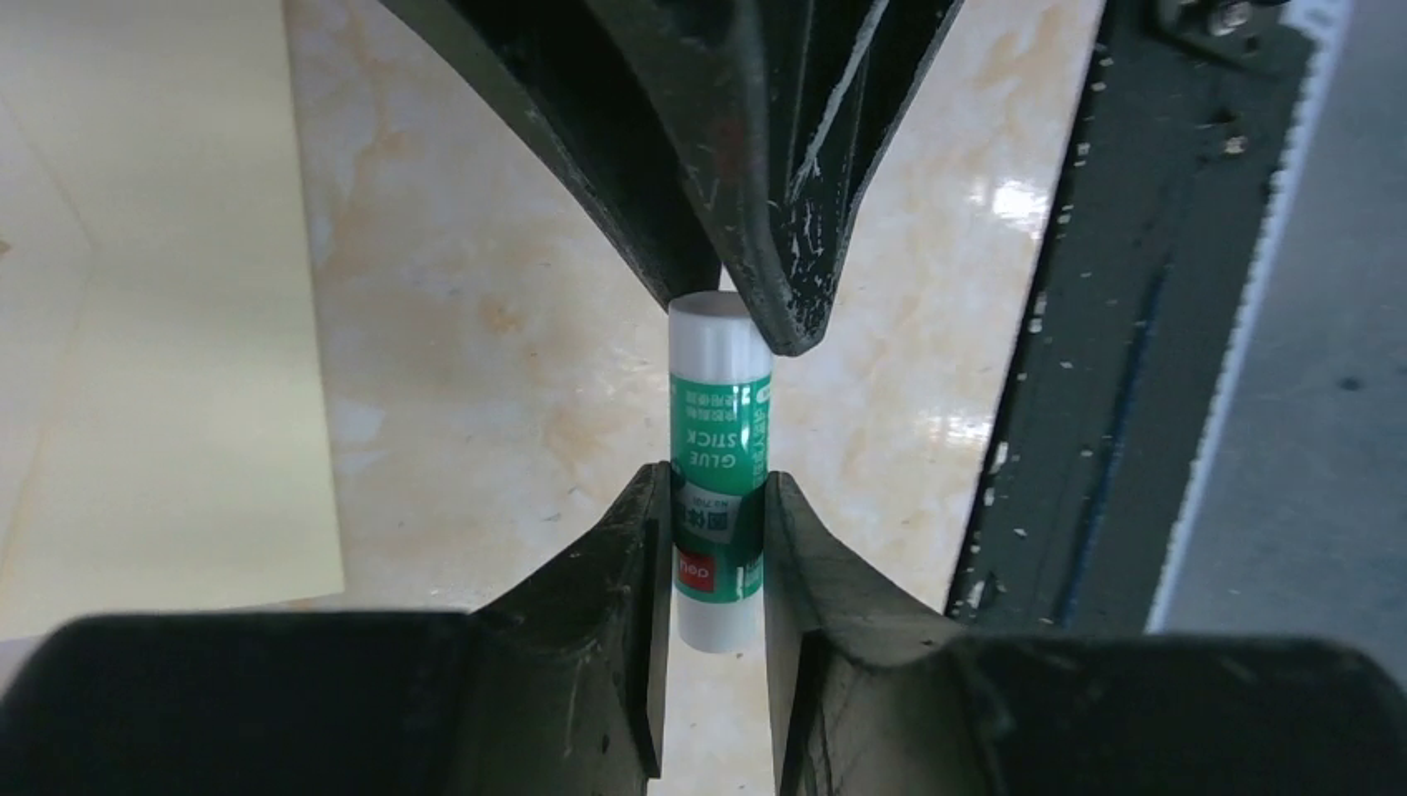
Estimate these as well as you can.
Input: Before the grasp: does the glue stick fit within a 3 cm grip aperture? Yes or no?
Output: Yes.
Input: How far from the glue stick at (720, 357) is the pale cream envelope at (173, 518)? (in centimetres)
Output: 19.1
